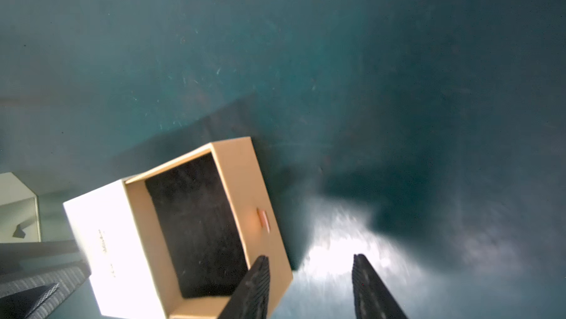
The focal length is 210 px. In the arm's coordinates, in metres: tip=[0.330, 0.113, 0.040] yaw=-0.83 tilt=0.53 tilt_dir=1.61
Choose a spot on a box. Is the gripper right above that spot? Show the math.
Box: at (138, 234)
Spot straight below the gripper: (326, 234)
Gap right in the picture ≈ -0.113 m
Gap up in the picture ≈ -0.006 m
Picture right, in the arm's axes = (cos(yaw), sin(yaw)) = (cos(-0.83), sin(-0.83)) = (0.675, -0.738)
Picture up, in the arm's axes = (-sin(yaw), cos(yaw)) = (0.738, 0.675)
Move = gap right * picture right + gap up * picture up = -0.113 * (0.675, -0.738) + (-0.006) * (0.738, 0.675) = (-0.081, 0.079) m
Goal = tip + move = (0.330, 0.113) + (-0.081, 0.079) = (0.249, 0.192) m
Length of the move = sqrt((-0.081)^2 + 0.079^2) = 0.113 m
Lined up (within 0.02 m)? 0.113 >= 0.02, so no
